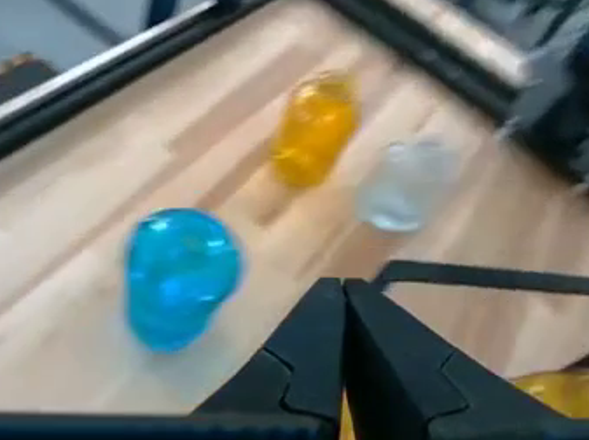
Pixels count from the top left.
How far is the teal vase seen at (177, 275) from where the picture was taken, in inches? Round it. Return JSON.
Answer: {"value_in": 13}
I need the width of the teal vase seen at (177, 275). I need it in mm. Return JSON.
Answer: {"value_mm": 67}
